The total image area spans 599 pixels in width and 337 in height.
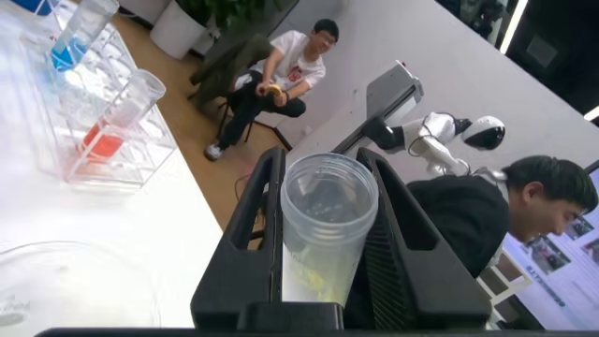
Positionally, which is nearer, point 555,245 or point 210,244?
point 210,244

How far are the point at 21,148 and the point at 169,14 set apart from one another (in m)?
2.85

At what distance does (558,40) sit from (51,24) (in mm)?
5526

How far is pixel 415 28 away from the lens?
3.03 m

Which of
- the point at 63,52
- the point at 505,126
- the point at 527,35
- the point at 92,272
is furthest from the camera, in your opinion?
the point at 527,35

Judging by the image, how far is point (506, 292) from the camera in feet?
4.85

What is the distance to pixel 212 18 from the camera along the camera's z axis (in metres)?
2.99

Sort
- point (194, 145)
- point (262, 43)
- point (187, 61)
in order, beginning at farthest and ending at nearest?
point (187, 61), point (262, 43), point (194, 145)

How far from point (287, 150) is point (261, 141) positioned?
0.50m

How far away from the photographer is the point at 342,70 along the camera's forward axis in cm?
335.2

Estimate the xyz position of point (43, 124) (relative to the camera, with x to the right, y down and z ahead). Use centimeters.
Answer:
(-26.3, -5.0, 31.2)

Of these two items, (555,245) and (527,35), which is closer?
(555,245)

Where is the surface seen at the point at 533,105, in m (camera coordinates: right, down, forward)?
(1.950, -0.550, 2.482)

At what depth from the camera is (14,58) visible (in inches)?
13.56

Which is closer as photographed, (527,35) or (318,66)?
(318,66)

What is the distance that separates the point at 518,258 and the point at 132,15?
3.76 metres

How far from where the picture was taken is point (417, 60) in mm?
2990

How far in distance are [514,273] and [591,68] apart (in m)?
4.07

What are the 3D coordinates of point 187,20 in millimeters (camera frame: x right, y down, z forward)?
(-957, -1326, 2638)

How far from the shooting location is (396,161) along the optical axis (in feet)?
9.77

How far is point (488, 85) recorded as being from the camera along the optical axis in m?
2.67

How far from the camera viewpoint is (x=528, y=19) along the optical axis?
13.792 feet

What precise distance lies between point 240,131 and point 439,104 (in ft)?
6.30
